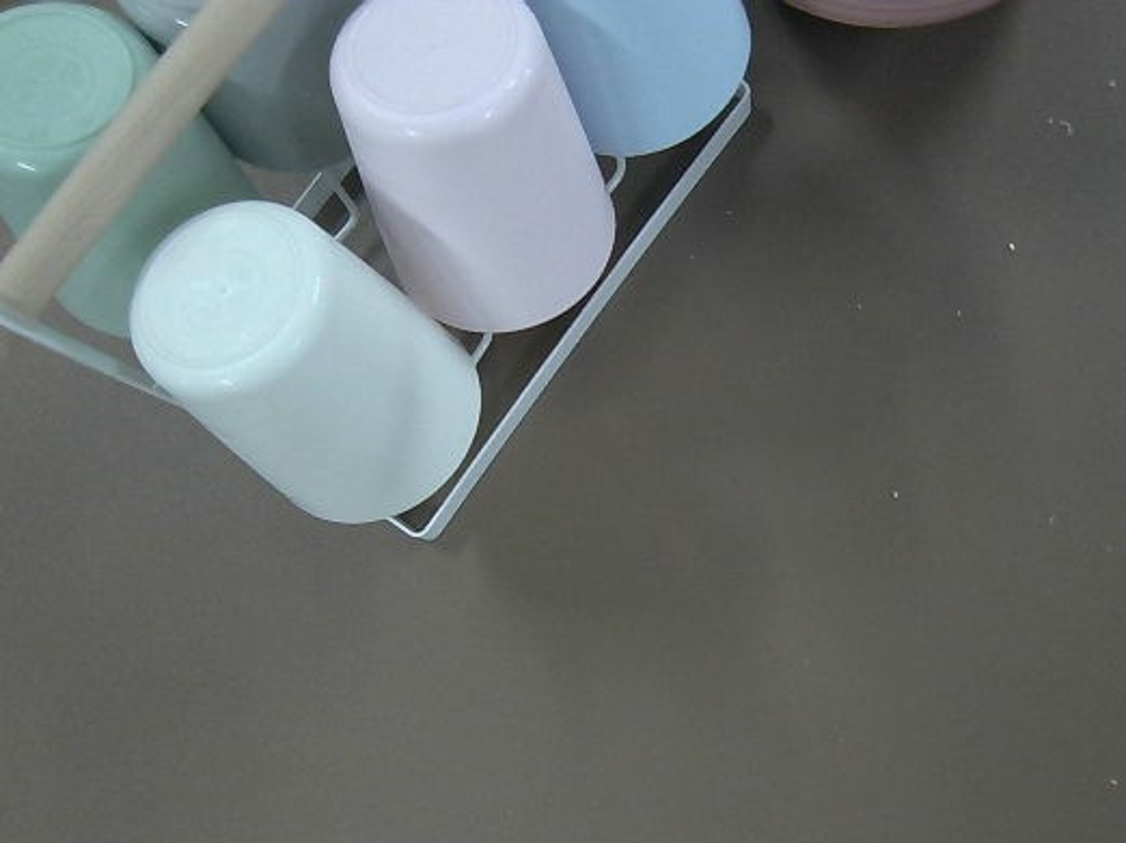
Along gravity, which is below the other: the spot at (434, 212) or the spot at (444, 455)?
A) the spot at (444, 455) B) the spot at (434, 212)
A
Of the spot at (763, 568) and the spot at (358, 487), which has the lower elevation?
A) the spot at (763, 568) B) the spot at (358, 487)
A
